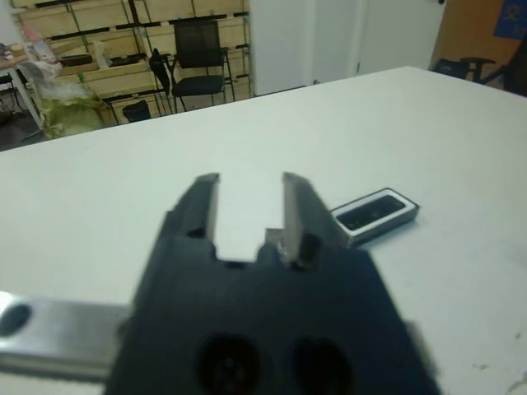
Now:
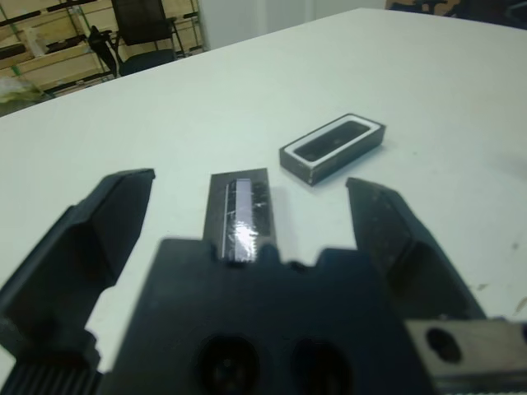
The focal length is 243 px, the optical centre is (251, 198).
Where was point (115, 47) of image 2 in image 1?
[171, 69]
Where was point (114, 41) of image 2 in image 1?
[171, 63]
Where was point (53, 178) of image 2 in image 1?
[130, 204]
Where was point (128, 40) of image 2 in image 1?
[183, 64]
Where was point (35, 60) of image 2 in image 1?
[99, 71]
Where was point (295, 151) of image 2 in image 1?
[338, 218]
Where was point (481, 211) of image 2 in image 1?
[494, 301]
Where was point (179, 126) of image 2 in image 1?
[234, 170]
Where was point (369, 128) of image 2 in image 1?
[405, 206]
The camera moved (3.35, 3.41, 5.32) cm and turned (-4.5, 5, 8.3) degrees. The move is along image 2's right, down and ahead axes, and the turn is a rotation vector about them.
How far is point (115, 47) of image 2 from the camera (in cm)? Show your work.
Same point in image 1: (171, 69)
Lens distortion: small
Corrected for the turn = (171, 69) rotated by (4.5, -5, -8.3) degrees = (121, 54)
Shift in y = 54 - 47 = 7 px, too small to triangulate
Estimated depth ≈ 213.1 cm
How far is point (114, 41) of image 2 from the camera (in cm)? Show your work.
Same point in image 1: (171, 63)
Lens distortion: small
Corrected for the turn = (171, 63) rotated by (4.5, -5, -8.3) degrees = (120, 47)
Shift in x = 120 - 114 = 6 px, too small to triangulate
Estimated depth ≈ 215.3 cm
